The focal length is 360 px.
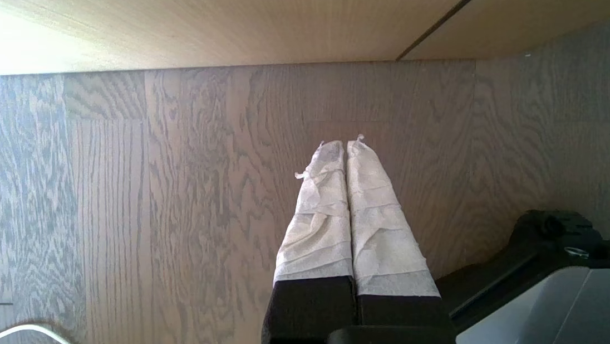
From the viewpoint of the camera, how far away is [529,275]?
0.341m

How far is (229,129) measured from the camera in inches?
22.13

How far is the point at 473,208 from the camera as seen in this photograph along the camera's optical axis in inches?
22.32

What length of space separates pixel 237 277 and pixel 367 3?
0.466 metres

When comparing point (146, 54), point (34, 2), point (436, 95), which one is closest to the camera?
point (34, 2)

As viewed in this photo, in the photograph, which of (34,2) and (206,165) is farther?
(206,165)

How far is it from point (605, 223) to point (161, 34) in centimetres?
68.0

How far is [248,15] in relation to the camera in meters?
0.298

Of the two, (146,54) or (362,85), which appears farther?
(362,85)

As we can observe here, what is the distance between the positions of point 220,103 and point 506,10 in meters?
0.395

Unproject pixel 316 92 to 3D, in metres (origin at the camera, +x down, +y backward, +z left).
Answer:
(-0.120, -0.551, -0.019)

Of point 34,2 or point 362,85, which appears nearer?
point 34,2

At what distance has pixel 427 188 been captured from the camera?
0.565 metres

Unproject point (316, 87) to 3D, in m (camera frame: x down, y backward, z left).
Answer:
(-0.128, -0.550, -0.019)

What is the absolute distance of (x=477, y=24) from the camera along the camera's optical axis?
0.340 meters

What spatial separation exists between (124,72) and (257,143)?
231 mm

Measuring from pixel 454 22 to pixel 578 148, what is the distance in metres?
0.373

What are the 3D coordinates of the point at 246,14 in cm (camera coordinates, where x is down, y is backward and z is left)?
(-12.8, -29.5, 4.7)

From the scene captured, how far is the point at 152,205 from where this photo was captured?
0.584 m

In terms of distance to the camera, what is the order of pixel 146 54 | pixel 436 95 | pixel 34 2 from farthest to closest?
1. pixel 436 95
2. pixel 146 54
3. pixel 34 2

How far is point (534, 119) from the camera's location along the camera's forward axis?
546mm

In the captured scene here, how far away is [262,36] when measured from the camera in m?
0.368

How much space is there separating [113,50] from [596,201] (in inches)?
28.00
